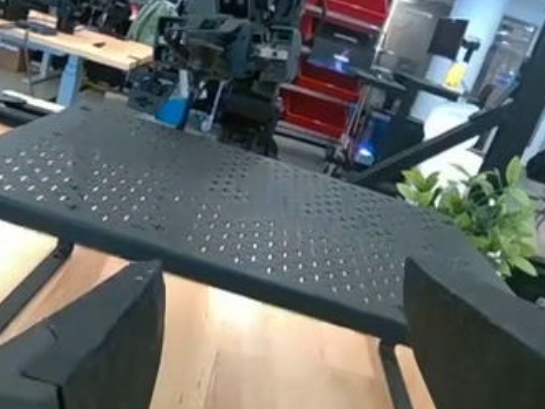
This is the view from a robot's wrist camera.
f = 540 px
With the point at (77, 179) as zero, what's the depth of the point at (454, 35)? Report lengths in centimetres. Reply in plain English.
From the viewpoint, the point at (454, 35) is farther than the point at (77, 179) by approximately 354.7 cm.
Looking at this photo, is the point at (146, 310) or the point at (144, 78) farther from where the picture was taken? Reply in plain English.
In this photo, of the point at (146, 310) and the point at (144, 78), the more distant one is the point at (144, 78).
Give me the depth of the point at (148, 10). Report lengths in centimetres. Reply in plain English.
As far as I can tell, the point at (148, 10) is 304.9 cm from the camera.
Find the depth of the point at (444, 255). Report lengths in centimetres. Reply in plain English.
The point at (444, 255) lies at roughly 35.8 cm from the camera.
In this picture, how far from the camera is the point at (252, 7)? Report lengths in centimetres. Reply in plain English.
The point at (252, 7) lies at roughly 57.8 cm from the camera.
